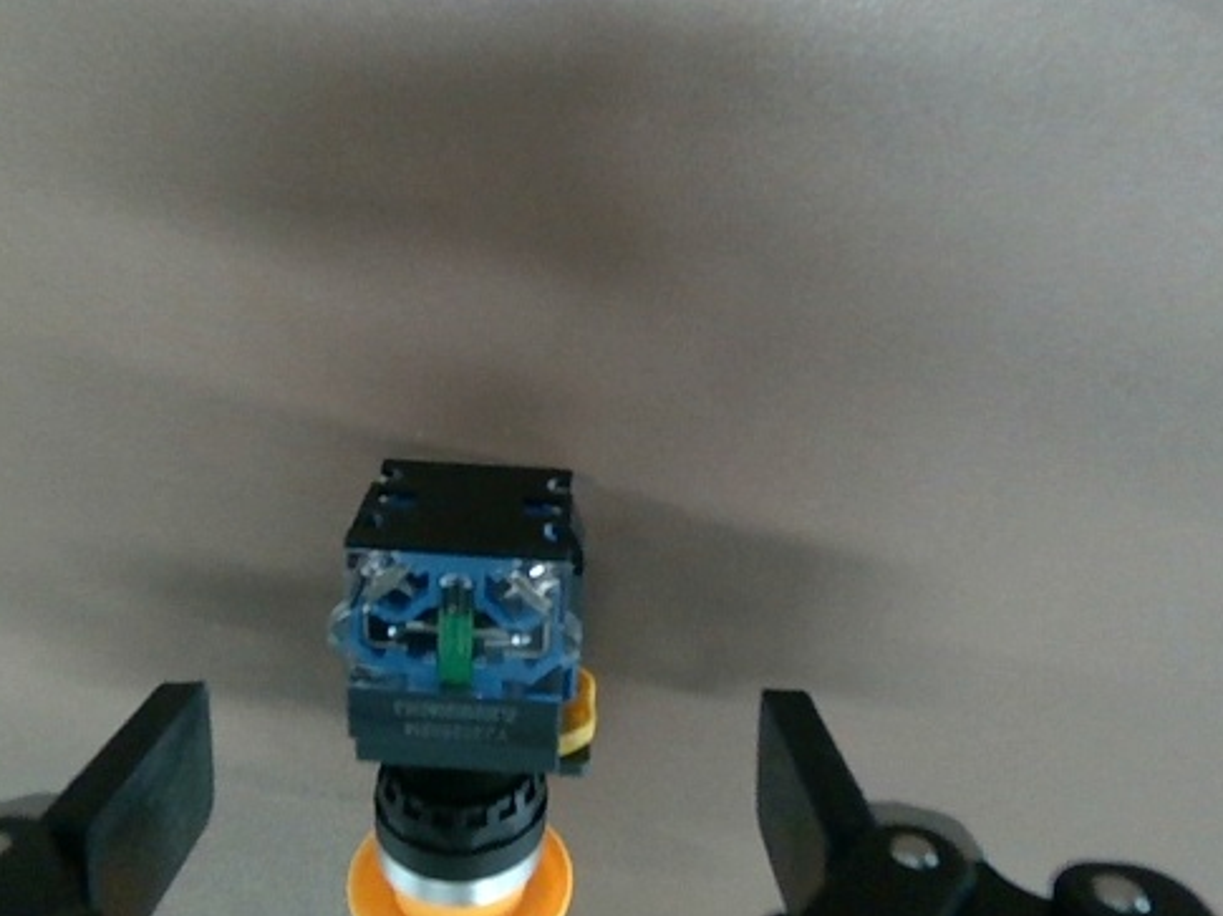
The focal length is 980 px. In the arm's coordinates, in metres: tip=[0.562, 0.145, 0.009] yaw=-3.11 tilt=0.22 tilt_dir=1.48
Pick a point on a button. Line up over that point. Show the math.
Button: pixel (465, 685)
Going straight down, the gripper lands at: (494, 715)
Gap right in the picture ≈ -0.002 m
Gap up in the picture ≈ 0.017 m
Picture right, in the arm's axes = (cos(yaw), sin(yaw)) = (cos(-3.11), sin(-3.11)) = (-1.000, -0.032)
Picture up, in the arm's axes = (-sin(yaw), cos(yaw)) = (0.032, -1.000)
Move = gap right × picture right + gap up × picture up = -0.002 × (-1.000, -0.032) + 0.017 × (0.032, -1.000) = (0.003, -0.017) m
Goal = tip + move = (0.562, 0.145) + (0.003, -0.017) = (0.565, 0.128) m
Length of the move = √(0.003² + (-0.017)²) = 0.017 m
Lined up before the move (within 0.02 m)? 0.017 < 0.02, so yes
